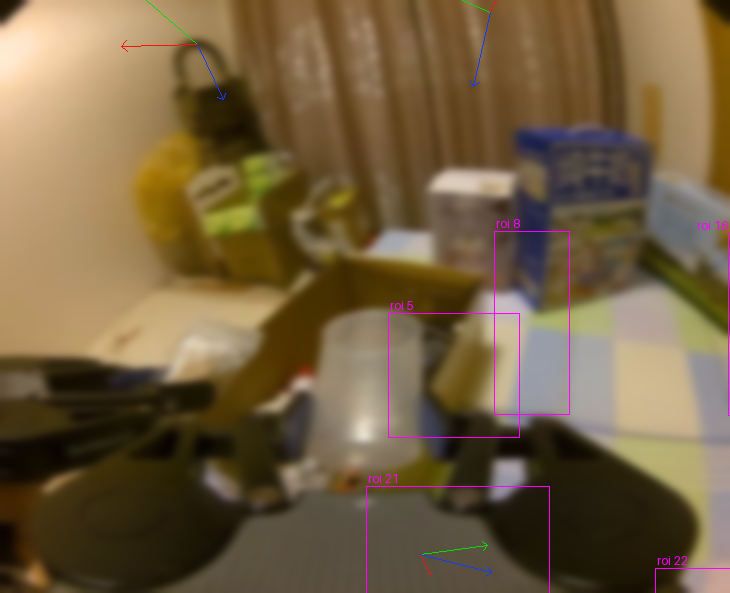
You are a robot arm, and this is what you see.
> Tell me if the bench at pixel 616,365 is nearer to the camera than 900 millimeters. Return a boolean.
True
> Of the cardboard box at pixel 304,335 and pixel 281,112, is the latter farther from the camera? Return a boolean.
True
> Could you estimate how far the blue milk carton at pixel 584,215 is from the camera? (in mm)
Around 401 millimeters.
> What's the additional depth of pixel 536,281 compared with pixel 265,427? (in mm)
Around 386 millimeters.
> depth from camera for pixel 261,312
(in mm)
Around 1143 millimeters.
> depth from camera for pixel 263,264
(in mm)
Around 1245 millimeters.
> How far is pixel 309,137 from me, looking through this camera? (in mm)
Around 1639 millimeters.
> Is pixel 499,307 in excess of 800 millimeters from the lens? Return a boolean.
False
